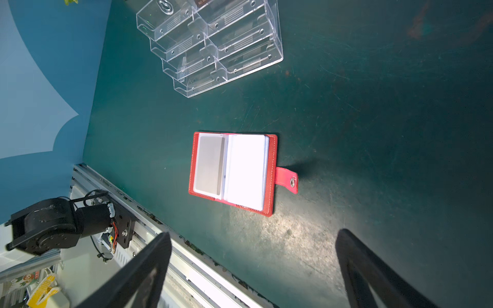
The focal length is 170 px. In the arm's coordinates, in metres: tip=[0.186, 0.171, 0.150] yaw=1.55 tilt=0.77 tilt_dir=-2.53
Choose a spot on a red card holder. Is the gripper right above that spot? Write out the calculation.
Red card holder: at (280, 175)
Spot straight below the gripper: (303, 206)
Gap right in the picture ≈ -0.029 m
Gap up in the picture ≈ 0.035 m
Picture right, in the arm's axes = (cos(yaw), sin(yaw)) = (cos(1.55), sin(1.55)) = (0.021, 1.000)
Picture up, in the arm's axes = (-sin(yaw), cos(yaw)) = (-1.000, 0.021)
Move = gap right · picture right + gap up · picture up = -0.029 · (0.021, 1.000) + 0.035 · (-1.000, 0.021) = (-0.036, -0.028) m
Target = tip + move = (0.186, 0.171) + (-0.036, -0.028) = (0.150, 0.143) m
Distance to move = √((-0.036)² + (-0.028)²) = 0.046 m
Lined up (within 0.02 m)? 0.046 ≥ 0.02, so no
